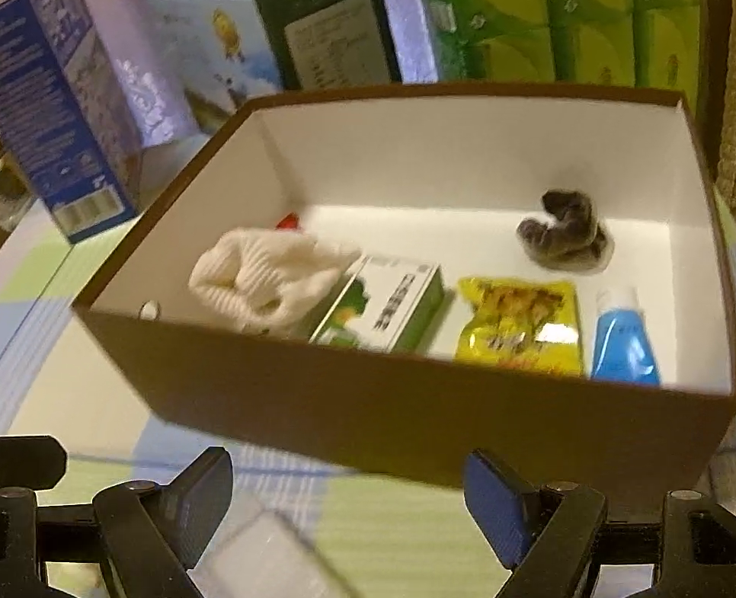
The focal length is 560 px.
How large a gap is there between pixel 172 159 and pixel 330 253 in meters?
0.387

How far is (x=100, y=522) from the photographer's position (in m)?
0.077

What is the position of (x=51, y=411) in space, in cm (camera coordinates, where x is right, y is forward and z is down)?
(-25.9, 40.8, 9.1)

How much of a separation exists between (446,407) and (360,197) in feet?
0.953

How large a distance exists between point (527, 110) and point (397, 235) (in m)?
0.147

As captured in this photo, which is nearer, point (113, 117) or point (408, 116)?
point (408, 116)

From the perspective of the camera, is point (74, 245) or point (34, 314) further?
point (74, 245)

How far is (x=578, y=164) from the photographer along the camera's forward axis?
395mm

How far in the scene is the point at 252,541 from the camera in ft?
0.990

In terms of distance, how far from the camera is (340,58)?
46.8cm

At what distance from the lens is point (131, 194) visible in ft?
1.898

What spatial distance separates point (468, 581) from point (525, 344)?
0.146m

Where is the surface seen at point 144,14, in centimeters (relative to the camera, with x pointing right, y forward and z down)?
(-59.9, 132.6, -78.3)

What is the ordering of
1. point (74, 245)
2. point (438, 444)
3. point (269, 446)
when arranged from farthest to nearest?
point (74, 245), point (269, 446), point (438, 444)

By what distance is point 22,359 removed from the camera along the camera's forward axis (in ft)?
1.518

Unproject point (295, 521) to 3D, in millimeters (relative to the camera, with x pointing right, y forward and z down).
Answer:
(-41, 306, 127)

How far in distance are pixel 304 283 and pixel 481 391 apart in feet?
0.576

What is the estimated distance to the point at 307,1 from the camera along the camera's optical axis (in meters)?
0.420

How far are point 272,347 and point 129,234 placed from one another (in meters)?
0.158

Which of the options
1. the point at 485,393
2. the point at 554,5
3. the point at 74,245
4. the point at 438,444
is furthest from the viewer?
the point at 74,245

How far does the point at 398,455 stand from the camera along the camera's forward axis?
289mm

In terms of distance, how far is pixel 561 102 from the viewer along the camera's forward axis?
0.363 m
